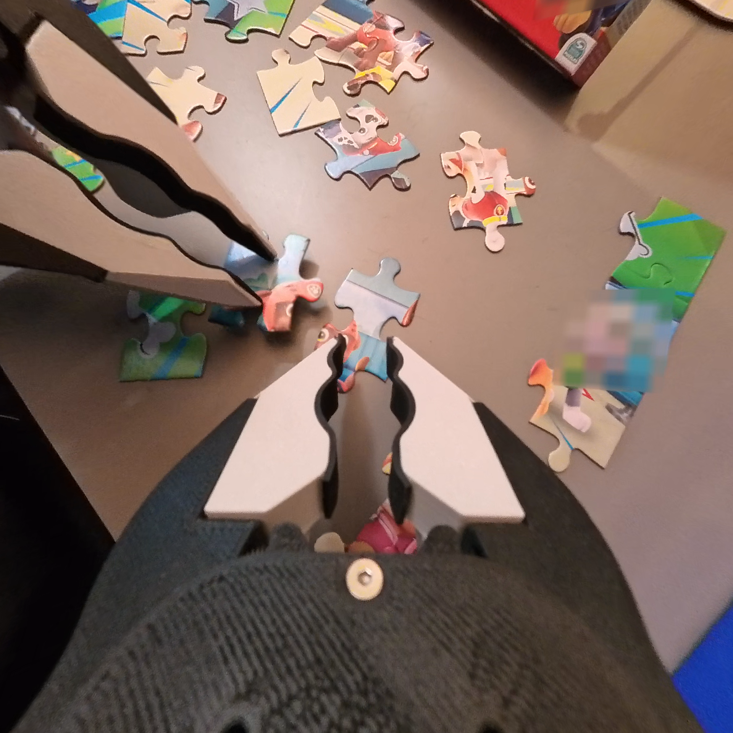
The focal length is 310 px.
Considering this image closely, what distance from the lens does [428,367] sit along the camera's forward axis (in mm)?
110

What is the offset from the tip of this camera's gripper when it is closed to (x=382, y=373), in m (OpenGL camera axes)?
(0.009, -0.018, -0.020)

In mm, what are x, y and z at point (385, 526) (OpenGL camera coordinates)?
(10, -81, -157)

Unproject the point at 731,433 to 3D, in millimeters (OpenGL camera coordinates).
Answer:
(198, -36, -167)

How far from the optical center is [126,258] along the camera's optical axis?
0.375 ft

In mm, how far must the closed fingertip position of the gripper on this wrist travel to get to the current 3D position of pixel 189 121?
201

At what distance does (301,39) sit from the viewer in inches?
8.82

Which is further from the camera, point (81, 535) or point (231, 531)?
point (81, 535)

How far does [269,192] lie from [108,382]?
148mm

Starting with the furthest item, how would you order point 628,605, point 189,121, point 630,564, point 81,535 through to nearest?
point 189,121, point 81,535, point 630,564, point 628,605

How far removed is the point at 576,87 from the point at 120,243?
0.300 m

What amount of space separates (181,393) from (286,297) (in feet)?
0.260

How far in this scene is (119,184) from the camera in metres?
0.148

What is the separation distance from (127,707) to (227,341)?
0.520 ft

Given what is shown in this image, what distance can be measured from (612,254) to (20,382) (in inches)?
13.93

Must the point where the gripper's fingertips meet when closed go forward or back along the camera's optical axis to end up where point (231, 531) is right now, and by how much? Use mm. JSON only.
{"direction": "back", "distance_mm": 93}

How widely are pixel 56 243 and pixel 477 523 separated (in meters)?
0.149

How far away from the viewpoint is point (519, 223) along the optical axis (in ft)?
0.638

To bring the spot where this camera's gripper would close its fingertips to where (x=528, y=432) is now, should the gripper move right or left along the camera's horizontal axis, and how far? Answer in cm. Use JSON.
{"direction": "right", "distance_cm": 8.8}

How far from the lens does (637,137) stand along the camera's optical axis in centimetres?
20.8

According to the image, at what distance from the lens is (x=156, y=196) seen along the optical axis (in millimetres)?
150

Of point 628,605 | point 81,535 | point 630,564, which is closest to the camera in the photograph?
point 628,605

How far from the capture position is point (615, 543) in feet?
0.509

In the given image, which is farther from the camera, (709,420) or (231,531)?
(709,420)

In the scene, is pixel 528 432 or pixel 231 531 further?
pixel 528 432

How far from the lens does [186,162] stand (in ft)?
0.427

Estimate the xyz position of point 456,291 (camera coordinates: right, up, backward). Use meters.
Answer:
(0.054, 0.045, -0.185)
